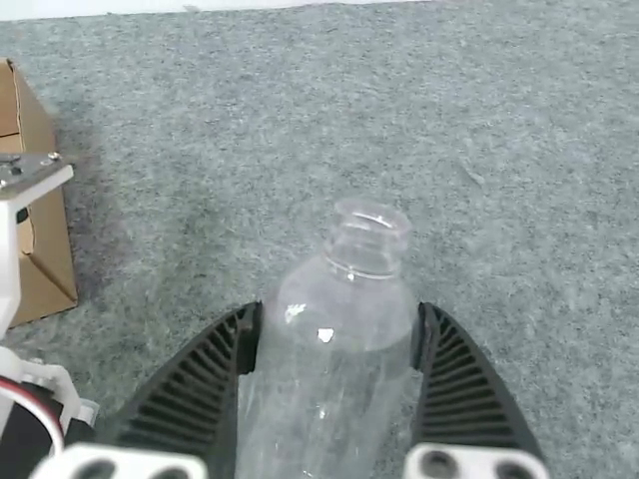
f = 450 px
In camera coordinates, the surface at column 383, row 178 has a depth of 274 mm.
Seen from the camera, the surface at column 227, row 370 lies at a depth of 104 mm.
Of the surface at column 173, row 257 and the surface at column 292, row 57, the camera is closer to the surface at column 173, row 257.
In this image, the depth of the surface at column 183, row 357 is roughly 102 mm.
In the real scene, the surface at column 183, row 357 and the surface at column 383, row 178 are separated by 197 mm, point to point.
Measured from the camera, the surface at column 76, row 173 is 284 mm away.
